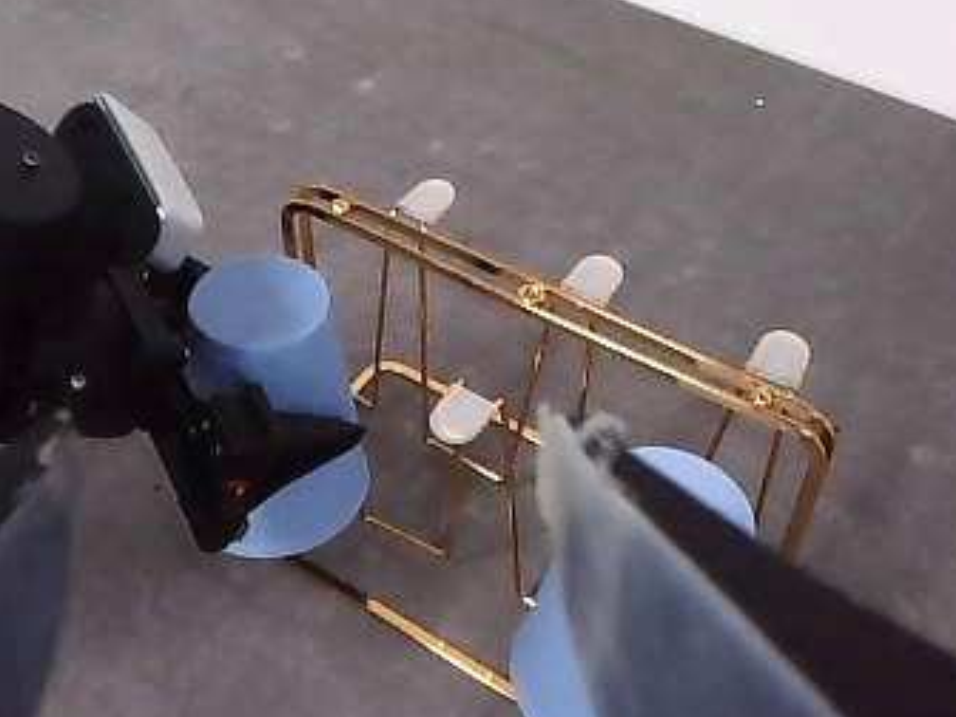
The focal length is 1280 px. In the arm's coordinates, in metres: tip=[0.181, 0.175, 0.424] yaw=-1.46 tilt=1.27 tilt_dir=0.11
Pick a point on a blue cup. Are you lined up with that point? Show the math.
Blue cup: at (260, 311)
Where the gripper would land, going straight down: below the picture
Gap right in the picture ≈ -0.021 m
Gap up in the picture ≈ 0.228 m
Picture right, in the arm's axes = (cos(yaw), sin(yaw)) = (cos(-1.46), sin(-1.46)) = (0.111, -0.994)
Picture up, in the arm's axes = (-sin(yaw), cos(yaw)) = (0.994, 0.111)
Move = gap right * picture right + gap up * picture up = -0.021 * (0.111, -0.994) + 0.228 * (0.994, 0.111) = (0.224, 0.046) m
New position = tip + move = (0.181, 0.175) + (0.224, 0.046) = (0.405, 0.221) m
Distance to move = sqrt(0.224^2 + 0.046^2) = 0.229 m
Lined up (within 0.02 m)? 0.229 >= 0.02, so no
